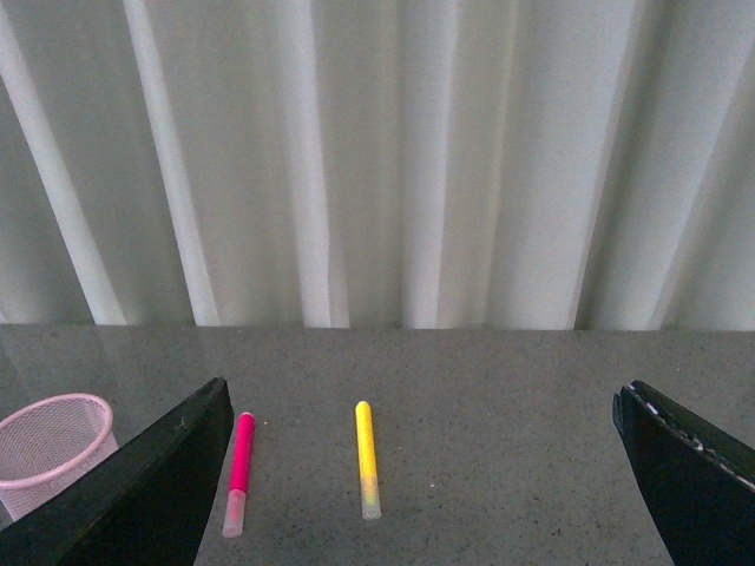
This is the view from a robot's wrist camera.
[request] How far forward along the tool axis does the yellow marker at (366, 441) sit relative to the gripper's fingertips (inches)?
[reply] around 9.7in
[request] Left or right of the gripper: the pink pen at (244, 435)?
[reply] left
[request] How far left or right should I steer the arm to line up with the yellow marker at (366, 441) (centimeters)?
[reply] 2.0cm left
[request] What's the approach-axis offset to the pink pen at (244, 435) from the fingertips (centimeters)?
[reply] around 25.3cm
